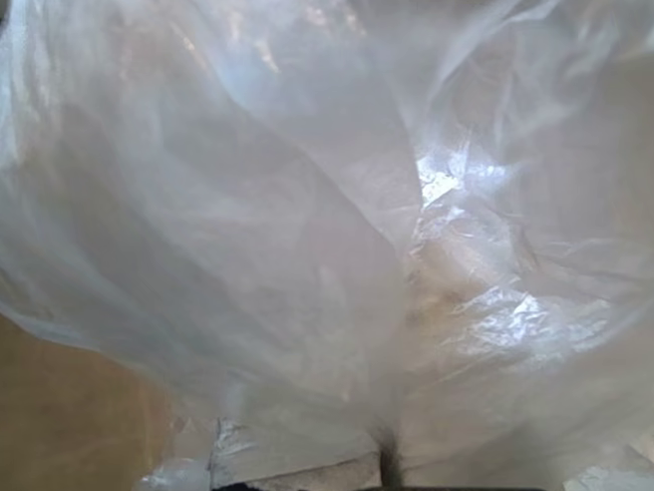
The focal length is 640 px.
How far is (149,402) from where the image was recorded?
0.829 m

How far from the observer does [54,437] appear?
81.4 cm

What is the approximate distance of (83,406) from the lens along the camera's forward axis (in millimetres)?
843

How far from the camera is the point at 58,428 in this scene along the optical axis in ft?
2.699

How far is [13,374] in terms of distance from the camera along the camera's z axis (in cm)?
88.3

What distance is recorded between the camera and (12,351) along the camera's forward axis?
2.981 ft

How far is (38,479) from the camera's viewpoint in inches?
30.62

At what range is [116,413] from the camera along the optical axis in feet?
2.731

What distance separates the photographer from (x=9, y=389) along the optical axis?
2.849ft
